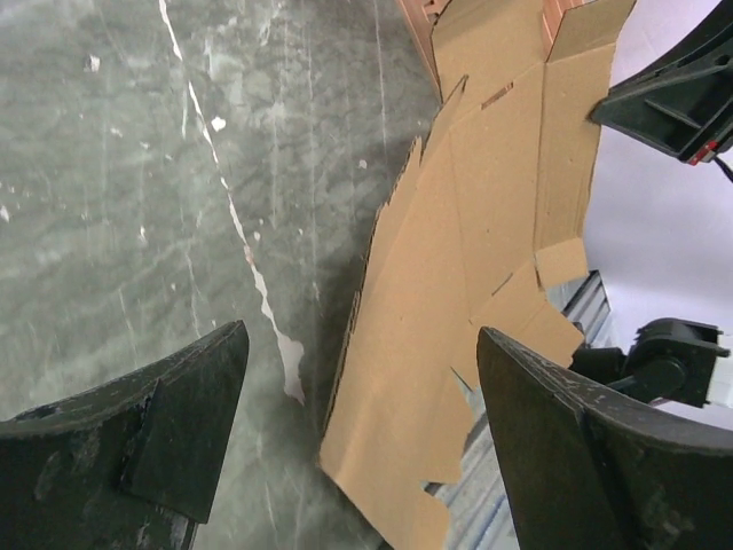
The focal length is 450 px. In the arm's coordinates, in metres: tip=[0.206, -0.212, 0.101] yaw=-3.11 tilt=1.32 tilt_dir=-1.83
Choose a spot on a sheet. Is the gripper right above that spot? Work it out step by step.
Sheet: at (457, 275)
Going straight down, the gripper lands at: (222, 359)
Offset right in the picture ≈ 0.157 m
Offset up in the picture ≈ 0.073 m
Picture right, in the arm's axes = (cos(yaw), sin(yaw)) = (cos(-3.11), sin(-3.11)) = (-1.000, -0.032)
Picture up, in the arm's axes = (-sin(yaw), cos(yaw)) = (0.032, -1.000)
Move = offset right × picture right + offset up × picture up = 0.157 × (-1.000, -0.032) + 0.073 × (0.032, -1.000) = (-0.155, -0.078) m
New position = tip + move = (0.206, -0.212) + (-0.155, -0.078) = (0.051, -0.290) m
Length of the move = √((-0.155)² + (-0.078)²) = 0.174 m
Lined up (within 0.02 m)? 0.174 ≥ 0.02, so no
